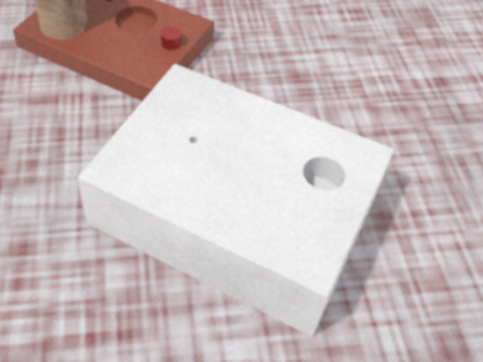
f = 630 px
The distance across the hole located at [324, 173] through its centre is 2.0 cm.
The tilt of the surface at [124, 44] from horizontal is 0°.
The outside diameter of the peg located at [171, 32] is 1.3 cm.
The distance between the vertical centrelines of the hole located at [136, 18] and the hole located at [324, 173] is 17.1 cm.
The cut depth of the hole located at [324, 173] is 1.6 cm.
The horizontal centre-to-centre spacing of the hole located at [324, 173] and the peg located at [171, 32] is 13.8 cm.
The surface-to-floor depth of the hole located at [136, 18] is 0.6 cm.
